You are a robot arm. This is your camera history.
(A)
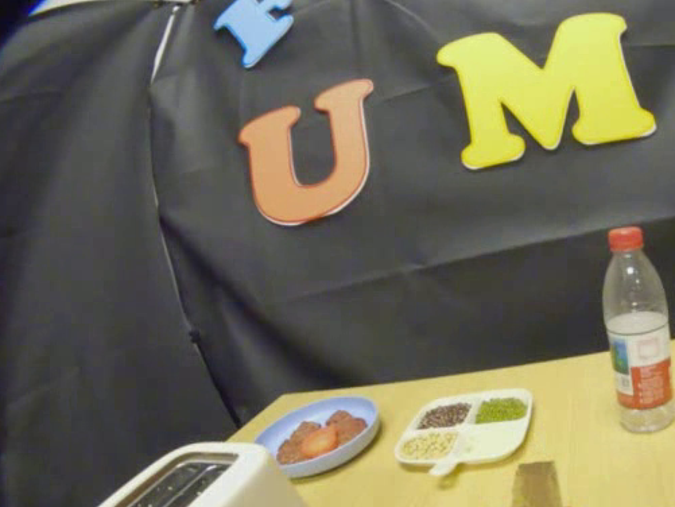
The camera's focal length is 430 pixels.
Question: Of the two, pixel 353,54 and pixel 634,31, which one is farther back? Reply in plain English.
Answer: Pixel 353,54 is farther.

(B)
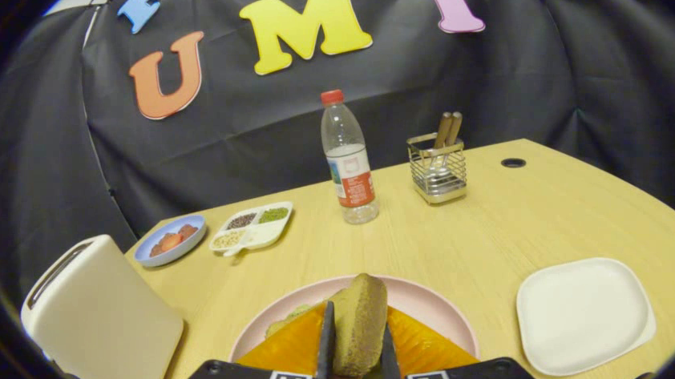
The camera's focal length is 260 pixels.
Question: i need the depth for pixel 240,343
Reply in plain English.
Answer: The depth is 18.9 cm.

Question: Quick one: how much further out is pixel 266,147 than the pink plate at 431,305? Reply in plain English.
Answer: My estimate is 55.8 cm.

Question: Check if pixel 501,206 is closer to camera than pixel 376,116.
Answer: Yes.

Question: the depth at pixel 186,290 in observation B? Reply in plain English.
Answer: It's 35.8 cm away.

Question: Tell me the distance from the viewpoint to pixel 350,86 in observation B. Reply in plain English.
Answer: Roughly 69.0 cm from the viewpoint.

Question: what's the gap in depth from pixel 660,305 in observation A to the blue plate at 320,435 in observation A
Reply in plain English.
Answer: Approximately 25.4 cm.

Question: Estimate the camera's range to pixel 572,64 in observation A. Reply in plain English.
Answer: 65.4 cm or so.

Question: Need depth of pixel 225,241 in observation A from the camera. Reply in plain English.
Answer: I'd estimate 96.7 cm.

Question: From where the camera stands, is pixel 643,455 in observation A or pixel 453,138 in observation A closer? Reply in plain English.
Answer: Pretty sure it's pixel 643,455 in observation A.

